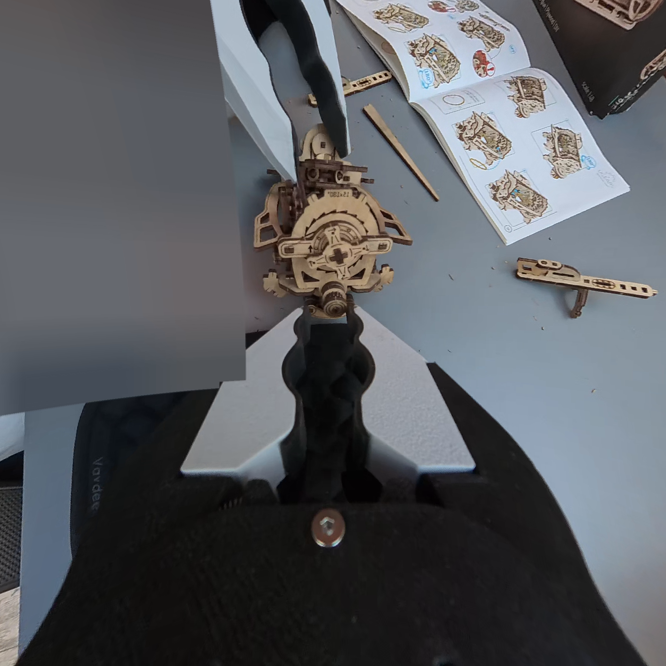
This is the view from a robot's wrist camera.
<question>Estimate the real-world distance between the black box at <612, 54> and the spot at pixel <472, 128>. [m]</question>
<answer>0.141 meters</answer>
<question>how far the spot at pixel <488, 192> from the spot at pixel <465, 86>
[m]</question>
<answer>0.115 meters</answer>
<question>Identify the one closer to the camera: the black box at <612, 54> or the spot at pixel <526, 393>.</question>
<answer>The spot at pixel <526, 393></answer>
